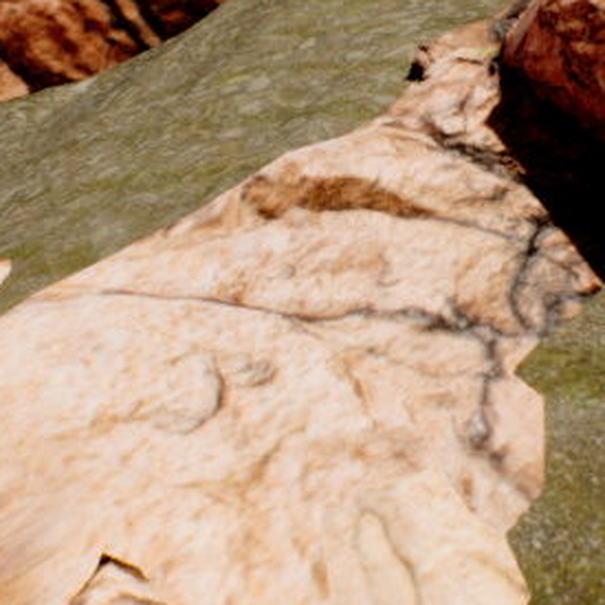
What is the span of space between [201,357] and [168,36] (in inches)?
1132

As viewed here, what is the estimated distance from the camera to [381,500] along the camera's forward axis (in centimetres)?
755

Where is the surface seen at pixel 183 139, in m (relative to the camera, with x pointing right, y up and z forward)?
(-3.16, 4.42, 18.49)

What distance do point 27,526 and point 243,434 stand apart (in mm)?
2368

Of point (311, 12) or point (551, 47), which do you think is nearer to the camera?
point (551, 47)

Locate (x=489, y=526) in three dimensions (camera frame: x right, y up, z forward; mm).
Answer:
(1856, -2143, 7314)

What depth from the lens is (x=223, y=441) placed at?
8.43 m

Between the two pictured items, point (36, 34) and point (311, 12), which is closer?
point (311, 12)

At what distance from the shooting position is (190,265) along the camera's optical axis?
11414 mm

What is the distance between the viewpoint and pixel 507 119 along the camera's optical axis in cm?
1147

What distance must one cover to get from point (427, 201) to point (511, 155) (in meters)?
1.63

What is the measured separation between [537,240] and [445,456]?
3.98m

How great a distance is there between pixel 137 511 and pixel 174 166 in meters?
11.0

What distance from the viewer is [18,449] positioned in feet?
27.1

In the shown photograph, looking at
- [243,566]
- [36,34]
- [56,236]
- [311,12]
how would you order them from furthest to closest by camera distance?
[36,34] > [311,12] > [56,236] > [243,566]

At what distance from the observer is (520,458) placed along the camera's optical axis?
25.8 feet

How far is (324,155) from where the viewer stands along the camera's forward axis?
11.7 meters

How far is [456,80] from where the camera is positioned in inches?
500

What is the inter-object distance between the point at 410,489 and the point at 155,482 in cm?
266

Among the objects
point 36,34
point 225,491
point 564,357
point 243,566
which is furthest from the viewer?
point 36,34

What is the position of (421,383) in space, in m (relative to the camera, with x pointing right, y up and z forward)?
(1.50, -0.96, 9.04)

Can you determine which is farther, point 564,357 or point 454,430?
point 564,357

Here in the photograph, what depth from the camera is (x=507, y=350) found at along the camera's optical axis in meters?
9.32
